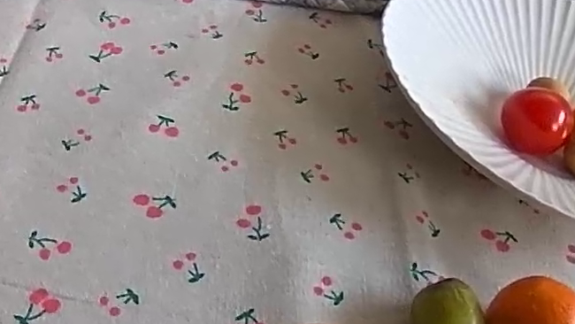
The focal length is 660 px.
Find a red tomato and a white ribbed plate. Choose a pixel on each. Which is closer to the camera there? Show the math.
Red tomato: pixel (534, 113), depth ≈ 31.9 cm
White ribbed plate: pixel (465, 42), depth ≈ 36.8 cm
Compare the depths: 31.9 < 36.8
Closer to the camera: red tomato
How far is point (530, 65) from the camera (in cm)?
38.2
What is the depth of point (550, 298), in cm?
23.0
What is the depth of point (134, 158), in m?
0.284
